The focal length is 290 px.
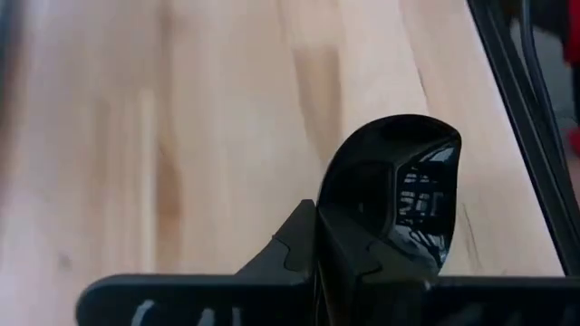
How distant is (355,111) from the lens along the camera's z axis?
19.4 cm

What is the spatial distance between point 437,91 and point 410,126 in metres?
0.094

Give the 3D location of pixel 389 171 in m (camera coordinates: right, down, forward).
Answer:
(0.041, 0.002, 0.124)

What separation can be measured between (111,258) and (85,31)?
0.162 m

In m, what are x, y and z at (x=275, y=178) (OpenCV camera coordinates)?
(-0.011, 0.008, 0.180)

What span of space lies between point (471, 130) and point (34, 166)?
27.8 centimetres

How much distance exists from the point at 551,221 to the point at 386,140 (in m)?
0.133

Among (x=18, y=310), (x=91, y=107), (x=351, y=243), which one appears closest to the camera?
(x=351, y=243)

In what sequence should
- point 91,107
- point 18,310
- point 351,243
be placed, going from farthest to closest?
1. point 91,107
2. point 18,310
3. point 351,243

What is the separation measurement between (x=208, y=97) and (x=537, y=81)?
0.744 feet

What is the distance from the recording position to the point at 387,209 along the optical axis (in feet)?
0.407

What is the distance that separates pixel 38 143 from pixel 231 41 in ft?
0.461

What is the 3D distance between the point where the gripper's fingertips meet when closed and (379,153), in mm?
39

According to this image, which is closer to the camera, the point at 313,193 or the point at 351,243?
the point at 351,243

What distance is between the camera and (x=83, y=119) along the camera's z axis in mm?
188

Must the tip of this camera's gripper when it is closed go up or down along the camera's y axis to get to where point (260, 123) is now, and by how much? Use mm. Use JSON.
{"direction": "up", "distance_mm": 47}

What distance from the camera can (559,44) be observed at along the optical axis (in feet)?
0.698

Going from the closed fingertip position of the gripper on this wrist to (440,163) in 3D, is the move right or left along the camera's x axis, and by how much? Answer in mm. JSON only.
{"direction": "right", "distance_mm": 54}

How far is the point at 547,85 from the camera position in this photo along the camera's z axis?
201 mm

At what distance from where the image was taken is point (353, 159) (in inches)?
4.85

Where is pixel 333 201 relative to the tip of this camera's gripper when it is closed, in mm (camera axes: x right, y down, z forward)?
(7, -4, 12)

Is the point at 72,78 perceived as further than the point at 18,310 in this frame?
Yes

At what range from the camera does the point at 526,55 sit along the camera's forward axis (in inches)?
8.22

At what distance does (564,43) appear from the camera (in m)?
0.213

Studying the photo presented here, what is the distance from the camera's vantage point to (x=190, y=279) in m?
0.034

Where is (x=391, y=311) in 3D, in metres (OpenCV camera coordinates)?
(0.016, 0.024, 0.047)
